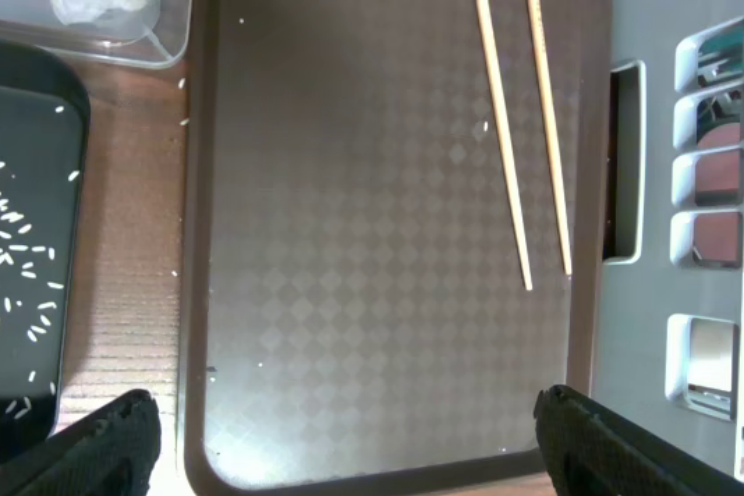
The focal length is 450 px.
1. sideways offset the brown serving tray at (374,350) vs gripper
right by 0.8 in
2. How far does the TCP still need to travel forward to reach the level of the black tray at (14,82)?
6.5 in
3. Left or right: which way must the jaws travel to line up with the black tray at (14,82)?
left
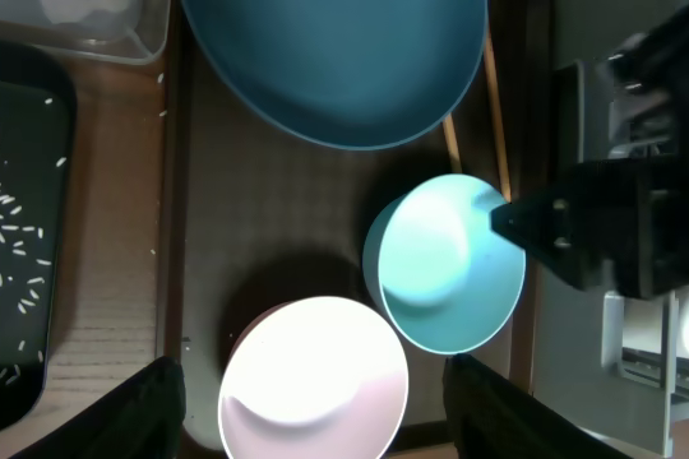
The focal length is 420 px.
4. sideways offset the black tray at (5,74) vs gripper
left by 6.4 in
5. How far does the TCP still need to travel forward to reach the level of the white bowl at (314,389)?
5.3 in
